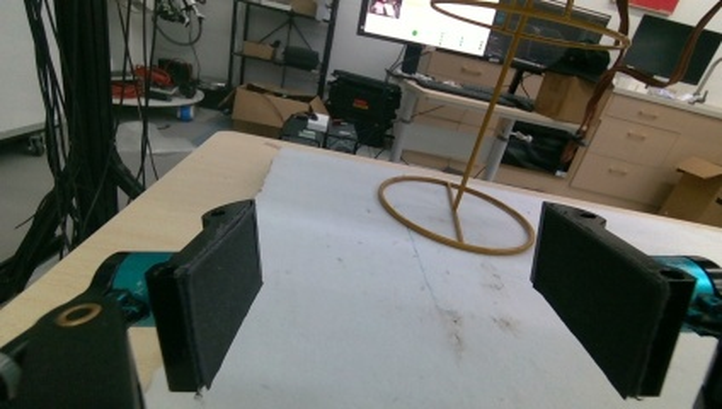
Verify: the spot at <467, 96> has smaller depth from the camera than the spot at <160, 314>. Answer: no
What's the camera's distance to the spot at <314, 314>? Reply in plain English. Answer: The distance between the camera and the spot at <314, 314> comes out to 0.21 m.
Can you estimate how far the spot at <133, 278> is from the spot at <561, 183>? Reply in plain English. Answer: The straight-line distance between the spot at <561, 183> and the spot at <133, 278> is 3.33 m.
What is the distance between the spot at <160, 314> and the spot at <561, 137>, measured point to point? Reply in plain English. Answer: The Euclidean distance from the spot at <160, 314> to the spot at <561, 137> measures 3.22 m.
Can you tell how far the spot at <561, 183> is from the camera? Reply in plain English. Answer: The depth of the spot at <561, 183> is 2.96 m.
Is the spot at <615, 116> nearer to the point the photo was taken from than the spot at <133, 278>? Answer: no
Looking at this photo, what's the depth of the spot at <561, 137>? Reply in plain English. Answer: Judging by eye, the spot at <561, 137> is 2.83 m from the camera.
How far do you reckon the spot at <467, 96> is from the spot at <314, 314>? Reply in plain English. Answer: A string stretched from the spot at <467, 96> to the spot at <314, 314> would measure 1.57 m.
